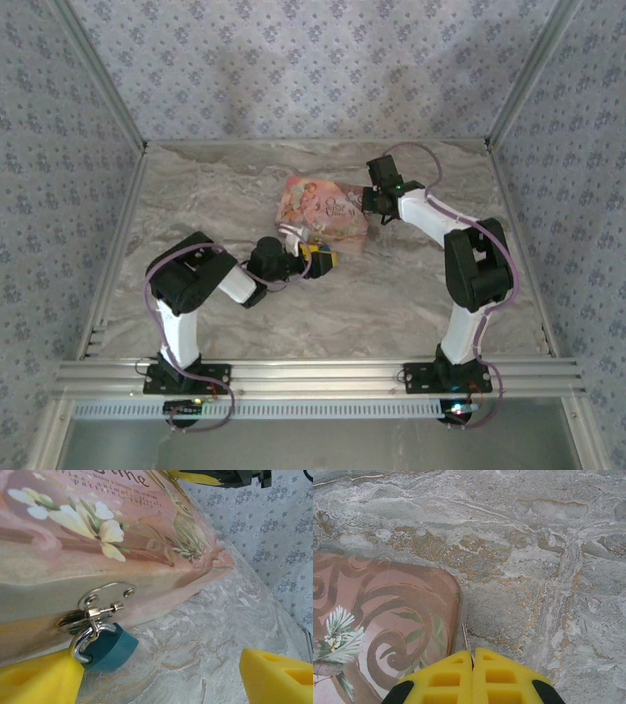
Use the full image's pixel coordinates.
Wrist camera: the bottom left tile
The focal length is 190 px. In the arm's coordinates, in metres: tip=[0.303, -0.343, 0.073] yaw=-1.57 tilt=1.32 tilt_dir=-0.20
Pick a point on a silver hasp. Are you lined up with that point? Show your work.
Silver hasp: pixel (100, 604)
Going straight down, the gripper lands at: (109, 689)
Gap right in the image ≈ -0.039 m
Gap up in the image ≈ 0.006 m
Image right, in the arm's axes = (cos(yaw), sin(yaw)) = (cos(-1.57), sin(-1.57)) = (0.001, -1.000)
Image up, in the arm's axes = (-sin(yaw), cos(yaw)) = (1.000, 0.001)
Move = gap right · image right + gap up · image up = -0.039 · (0.001, -1.000) + 0.006 · (1.000, 0.001) = (0.006, 0.039) m
New position = tip + move = (0.303, -0.343) + (0.006, 0.039) = (0.309, -0.304) m
Length of the move = √(0.006² + 0.039²) = 0.039 m
Lined up (within 0.02 m)? 0.039 ≥ 0.02, so no
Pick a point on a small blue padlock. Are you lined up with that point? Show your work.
Small blue padlock: pixel (110, 646)
Going straight down, the gripper lands at: (109, 689)
Gap right in the image ≈ -0.024 m
Gap up in the image ≈ 0.002 m
Image right, in the arm's axes = (cos(yaw), sin(yaw)) = (cos(-1.57), sin(-1.57)) = (0.001, -1.000)
Image up, in the arm's axes = (-sin(yaw), cos(yaw)) = (1.000, 0.001)
Move = gap right · image right + gap up · image up = -0.024 · (0.001, -1.000) + 0.002 · (1.000, 0.001) = (0.002, 0.024) m
New position = tip + move = (0.303, -0.343) + (0.002, 0.024) = (0.305, -0.319) m
Length of the move = √(0.002² + 0.024²) = 0.024 m
Lined up (within 0.02 m)? 0.024 ≥ 0.02, so no
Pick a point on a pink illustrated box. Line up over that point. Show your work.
Pink illustrated box: pixel (98, 533)
Going straight down, the gripper lands at: (109, 689)
Gap right in the image ≈ -0.052 m
Gap up in the image ≈ 0.019 m
Image right, in the arm's axes = (cos(yaw), sin(yaw)) = (cos(-1.57), sin(-1.57)) = (0.001, -1.000)
Image up, in the arm's axes = (-sin(yaw), cos(yaw)) = (1.000, 0.001)
Move = gap right · image right + gap up · image up = -0.052 · (0.001, -1.000) + 0.019 · (1.000, 0.001) = (0.019, 0.052) m
New position = tip + move = (0.303, -0.343) + (0.019, 0.052) = (0.322, -0.291) m
Length of the move = √(0.019² + 0.052²) = 0.055 m
Lined up already (within 0.02 m)? 0.055 ≥ 0.02, so no
